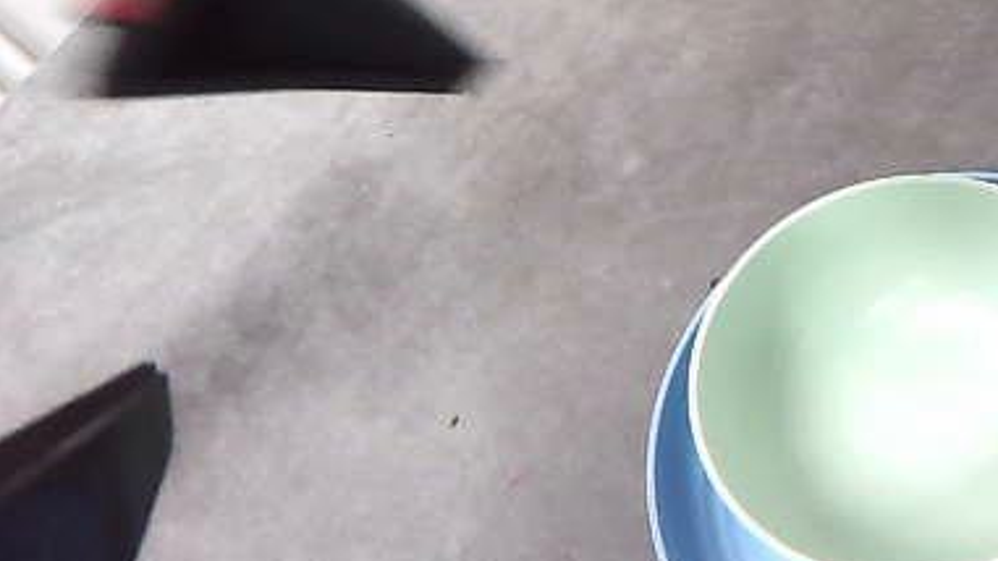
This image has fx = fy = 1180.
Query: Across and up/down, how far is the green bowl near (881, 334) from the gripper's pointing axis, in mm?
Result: It's 99 millimeters to the right and 152 millimeters down in the gripper's frame.
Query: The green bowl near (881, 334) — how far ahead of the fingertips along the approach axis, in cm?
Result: Approx. 25.8 centimeters.
